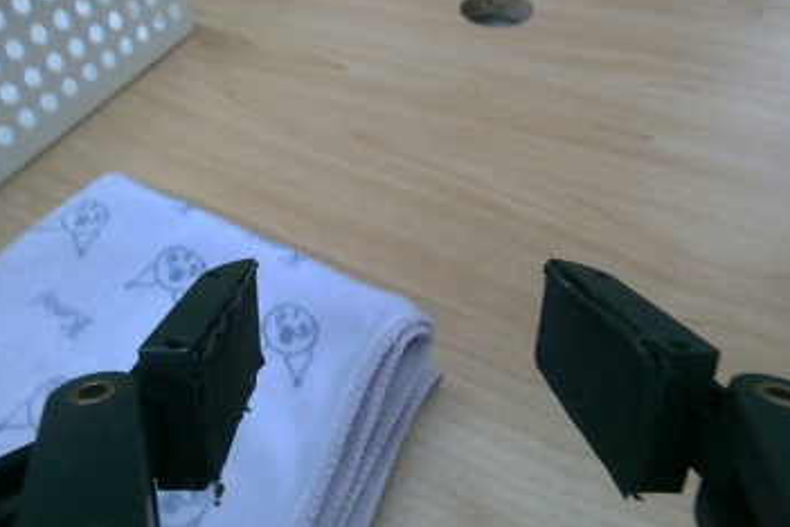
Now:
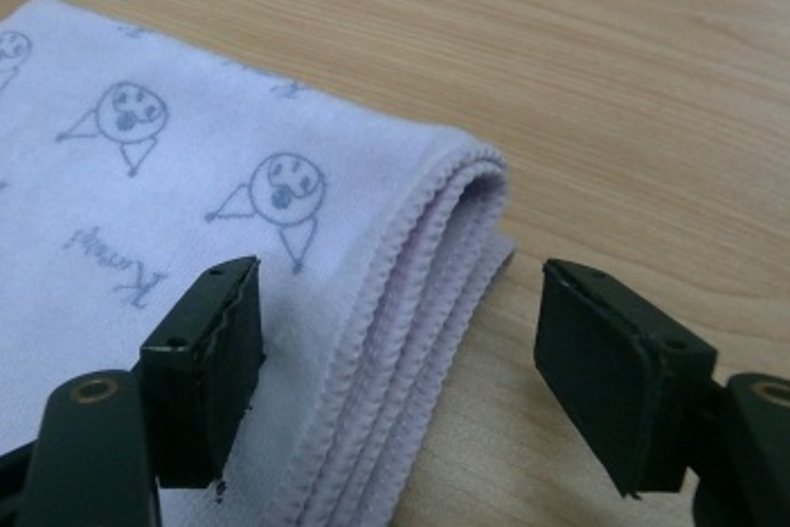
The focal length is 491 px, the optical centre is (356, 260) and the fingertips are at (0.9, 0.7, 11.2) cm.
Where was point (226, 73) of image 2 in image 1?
[249, 244]
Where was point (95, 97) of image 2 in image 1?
[154, 256]
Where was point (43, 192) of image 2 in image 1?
[118, 326]
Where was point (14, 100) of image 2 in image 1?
[96, 255]
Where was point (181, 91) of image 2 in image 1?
[217, 255]
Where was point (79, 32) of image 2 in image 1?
[144, 206]
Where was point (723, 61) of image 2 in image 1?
[594, 231]
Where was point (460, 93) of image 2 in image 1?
[412, 249]
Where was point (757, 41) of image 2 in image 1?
[616, 217]
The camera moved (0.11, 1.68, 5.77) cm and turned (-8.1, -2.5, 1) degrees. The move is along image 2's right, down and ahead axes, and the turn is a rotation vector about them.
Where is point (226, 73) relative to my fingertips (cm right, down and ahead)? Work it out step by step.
In image 1: (249, 244)
Lens distortion: small
Without the rotation = (249, 244) rotated by (8.1, 2.5, -1) degrees = (269, 176)
Shift in y = 176 - 73 = 103 px
Pixels from centre = 176 - 260 = -84 px
Depth = (focal length · move down - pixels from centre · move ahead) / shift = (491 · 1.68 - (-84) · 5.77) / 103 = (824.88 - (-484.68)) / 103 = 1309.56 / 103 = 12.7 cm
Right of the camera = (x - centre x) · depth / focal length = (226 - 356) · 12.7 / 491 = -3.4 cm
Down from the camera = (y - centre y) · depth / focal length = (73 - 260) · 12.7 / 491 = -4.8 cm
Offset = (right, down, depth) - fingertips = (-3.4, -4.8, 12.7) - (0.9, 0.7, 11.2) = (-4.3, -5.5, 1.5) cm
Is that point where the fingertips would close? no
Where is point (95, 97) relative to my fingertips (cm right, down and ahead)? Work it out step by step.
In image 1: (154, 256)
Lens distortion: small
Without the rotation = (154, 256) rotated by (8.1, 2.5, -1) degrees = (176, 190)
Shift in y = 190 - 97 = 93 px
Pixels from centre = 190 - 260 = -70 px
Depth = (focal length · move down - pixels from centre · move ahead) / shift = (491 · 1.68 - (-70) · 5.77) / 93 = (824.88 - (-403.9)) / 93 = 1228.78 / 93 = 13.2 cm
Right of the camera = (x - centre x) · depth / focal length = (95 - 356) · 13.2 / 491 = -7.0 cm
Down from the camera = (y - centre y) · depth / focal length = (97 - 260) · 13.2 / 491 = -4.4 cm
Offset = (right, down, depth) - fingertips = (-7.0, -4.4, 13.2) - (0.9, 0.7, 11.2) = (-7.9, -5.1, 2.0) cm
Is that point where the fingertips would close? no
